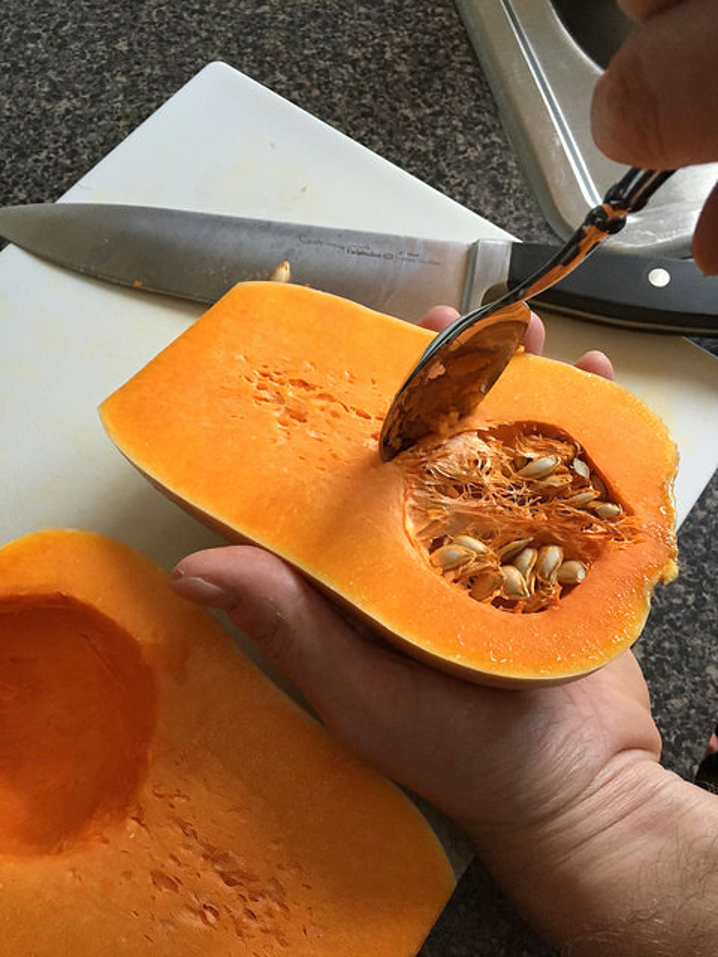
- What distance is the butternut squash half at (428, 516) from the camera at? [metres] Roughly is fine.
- 0.42 m
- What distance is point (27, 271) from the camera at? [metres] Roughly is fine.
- 0.51 m
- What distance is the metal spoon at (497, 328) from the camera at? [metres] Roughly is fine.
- 0.40 m
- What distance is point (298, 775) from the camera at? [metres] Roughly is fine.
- 0.41 m
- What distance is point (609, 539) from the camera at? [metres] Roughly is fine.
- 0.41 m
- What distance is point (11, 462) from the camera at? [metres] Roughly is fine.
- 0.48 m
